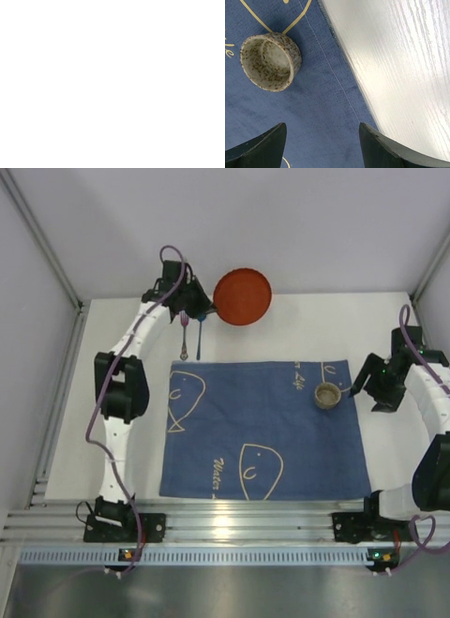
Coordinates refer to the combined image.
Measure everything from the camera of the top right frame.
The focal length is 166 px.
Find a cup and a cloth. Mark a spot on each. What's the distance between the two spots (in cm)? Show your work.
Cup: pixel (270, 61), depth ≈ 23.5 cm
Cloth: pixel (318, 97), depth ≈ 25.0 cm
Gap in the image plane ≈ 8.4 cm
Depth gap = 25.0 − 23.5 = 1.5 cm
Straight-line distance = √(gap in the image plane² + depth gap²) = √(8.4² + 1.5²) = 8.5 cm
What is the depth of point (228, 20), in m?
0.219
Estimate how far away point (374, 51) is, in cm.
19.9
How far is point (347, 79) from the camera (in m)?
0.224
